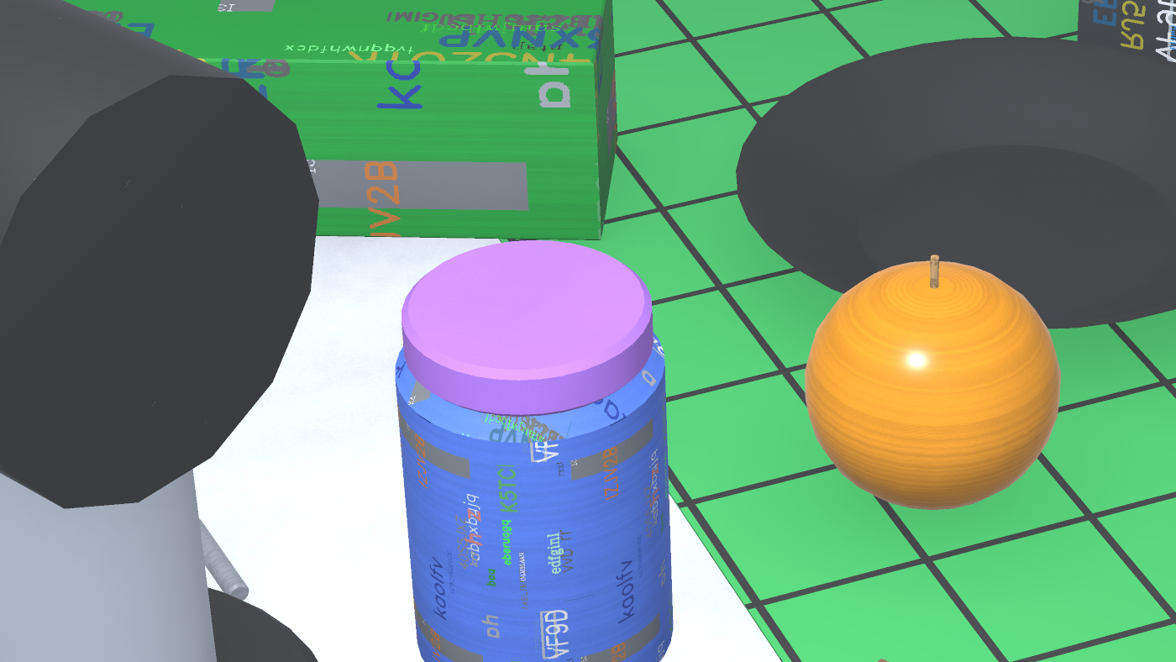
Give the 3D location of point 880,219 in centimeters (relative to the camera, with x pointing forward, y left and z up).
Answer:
(118.5, -9.9, 3.8)

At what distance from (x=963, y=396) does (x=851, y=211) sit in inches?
7.43

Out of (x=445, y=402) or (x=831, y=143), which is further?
(x=831, y=143)

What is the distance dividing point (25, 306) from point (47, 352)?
0.01 meters

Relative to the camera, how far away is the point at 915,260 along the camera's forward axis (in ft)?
3.82

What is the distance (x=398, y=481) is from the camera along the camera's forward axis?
42.45 inches

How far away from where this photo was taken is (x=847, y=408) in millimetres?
1022

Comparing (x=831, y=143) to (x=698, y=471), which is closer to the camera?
(x=698, y=471)

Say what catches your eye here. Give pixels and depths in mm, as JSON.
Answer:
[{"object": "jar", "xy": [535, 459], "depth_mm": 927}]

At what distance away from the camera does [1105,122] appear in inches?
48.11

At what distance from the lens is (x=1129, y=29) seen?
125.7 cm

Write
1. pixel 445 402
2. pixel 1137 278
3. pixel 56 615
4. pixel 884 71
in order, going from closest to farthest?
pixel 56 615 → pixel 445 402 → pixel 1137 278 → pixel 884 71

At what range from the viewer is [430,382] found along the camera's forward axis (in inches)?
36.67

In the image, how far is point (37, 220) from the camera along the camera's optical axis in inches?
30.43

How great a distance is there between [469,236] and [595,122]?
6.4 cm

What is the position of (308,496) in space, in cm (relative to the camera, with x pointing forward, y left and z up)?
(107.3, 8.6, -5.1)

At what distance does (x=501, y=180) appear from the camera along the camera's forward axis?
1178 mm

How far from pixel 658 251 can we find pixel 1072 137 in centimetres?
15.6
